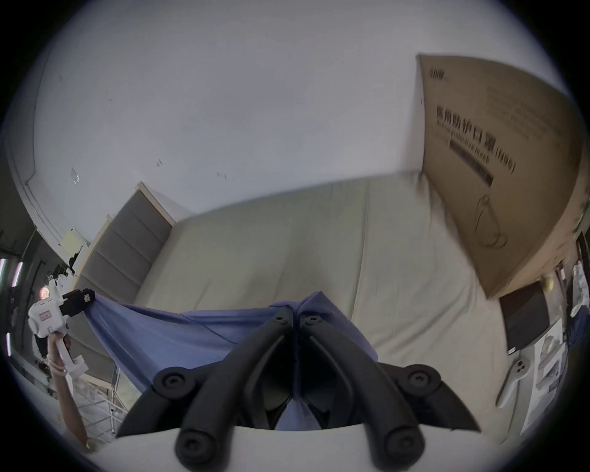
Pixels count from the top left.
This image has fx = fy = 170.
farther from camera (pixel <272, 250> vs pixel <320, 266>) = pixel <272, 250>
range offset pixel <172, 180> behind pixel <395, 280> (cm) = 41.6
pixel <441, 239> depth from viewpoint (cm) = 39.4
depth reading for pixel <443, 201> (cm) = 46.8
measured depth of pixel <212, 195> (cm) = 86.1
